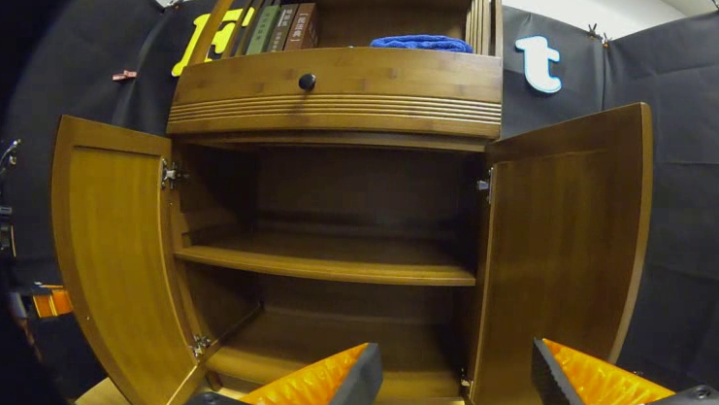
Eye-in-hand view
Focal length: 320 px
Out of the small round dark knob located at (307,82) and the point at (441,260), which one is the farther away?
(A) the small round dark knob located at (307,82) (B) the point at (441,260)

B

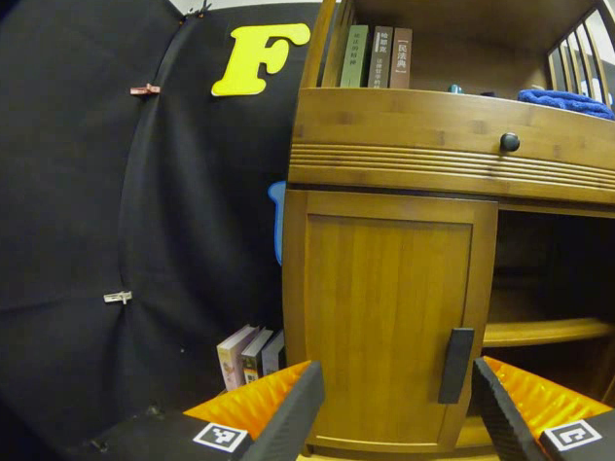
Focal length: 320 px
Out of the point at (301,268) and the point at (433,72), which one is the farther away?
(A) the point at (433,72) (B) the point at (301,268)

A

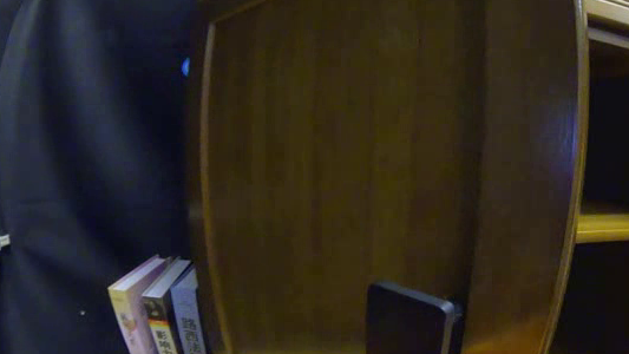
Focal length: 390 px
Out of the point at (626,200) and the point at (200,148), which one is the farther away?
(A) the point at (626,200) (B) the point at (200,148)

A

